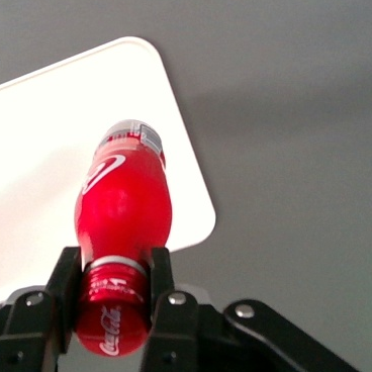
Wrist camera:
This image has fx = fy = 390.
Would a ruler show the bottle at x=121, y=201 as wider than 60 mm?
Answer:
No
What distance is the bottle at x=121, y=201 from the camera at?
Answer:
0.161 m
